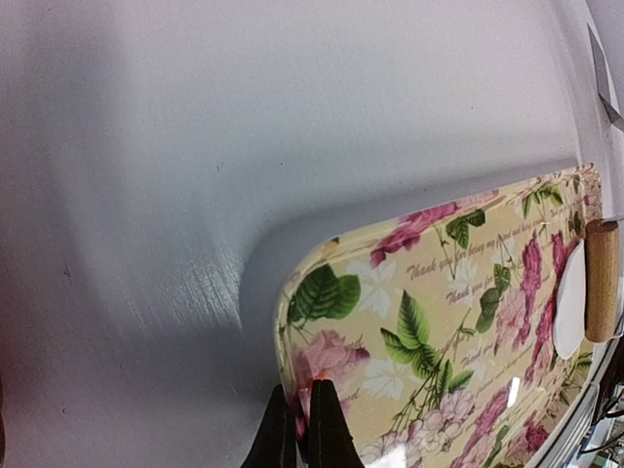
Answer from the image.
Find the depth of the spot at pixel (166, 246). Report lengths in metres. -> 0.082
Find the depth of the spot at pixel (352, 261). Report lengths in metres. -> 0.104
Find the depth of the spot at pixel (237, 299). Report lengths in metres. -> 0.090
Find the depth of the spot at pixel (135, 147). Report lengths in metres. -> 0.077
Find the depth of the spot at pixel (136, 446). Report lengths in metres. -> 0.076
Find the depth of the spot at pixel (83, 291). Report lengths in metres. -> 0.072
